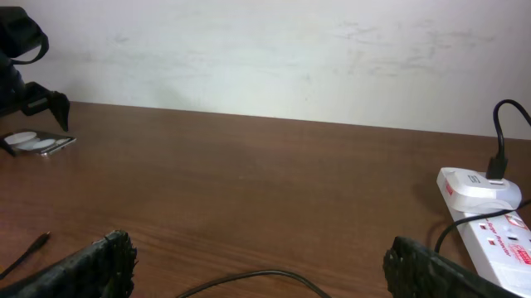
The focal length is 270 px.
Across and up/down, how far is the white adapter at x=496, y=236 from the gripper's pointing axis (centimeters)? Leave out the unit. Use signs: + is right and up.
(24.6, -13.1)

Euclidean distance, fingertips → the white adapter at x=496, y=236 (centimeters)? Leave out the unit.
31.6

